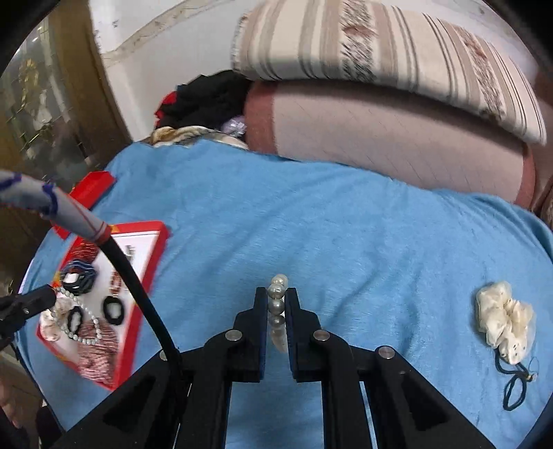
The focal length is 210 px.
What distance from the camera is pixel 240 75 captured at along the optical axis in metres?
0.355

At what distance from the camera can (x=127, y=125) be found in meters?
0.826

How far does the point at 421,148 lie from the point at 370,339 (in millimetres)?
363

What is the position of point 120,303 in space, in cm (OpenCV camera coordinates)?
(-21.7, 9.1, 23.5)

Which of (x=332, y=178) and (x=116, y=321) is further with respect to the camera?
(x=332, y=178)

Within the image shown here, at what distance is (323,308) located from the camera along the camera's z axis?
0.219m

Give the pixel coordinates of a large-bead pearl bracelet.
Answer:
(277, 304)

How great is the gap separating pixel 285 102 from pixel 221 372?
463 millimetres

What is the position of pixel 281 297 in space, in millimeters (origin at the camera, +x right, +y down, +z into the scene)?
(5, 33, 119)

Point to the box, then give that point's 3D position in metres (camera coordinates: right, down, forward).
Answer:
[162,238], at (-0.171, -0.001, 0.301)

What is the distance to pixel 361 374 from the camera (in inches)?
2.40

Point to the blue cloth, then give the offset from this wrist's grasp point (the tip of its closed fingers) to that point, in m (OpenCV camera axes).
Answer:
(328, 225), offset (0.079, -0.057, 0.166)

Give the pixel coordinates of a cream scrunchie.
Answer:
(505, 321)

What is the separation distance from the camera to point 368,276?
232mm

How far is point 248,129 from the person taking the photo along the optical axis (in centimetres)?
46.9

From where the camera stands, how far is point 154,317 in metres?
0.052

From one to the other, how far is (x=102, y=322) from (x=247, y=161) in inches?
16.55

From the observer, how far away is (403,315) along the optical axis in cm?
19.3

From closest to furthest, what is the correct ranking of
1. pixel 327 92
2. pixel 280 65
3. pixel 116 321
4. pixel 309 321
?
1. pixel 309 321
2. pixel 116 321
3. pixel 280 65
4. pixel 327 92

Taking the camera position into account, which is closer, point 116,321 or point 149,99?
point 116,321

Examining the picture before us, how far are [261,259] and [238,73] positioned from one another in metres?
0.393
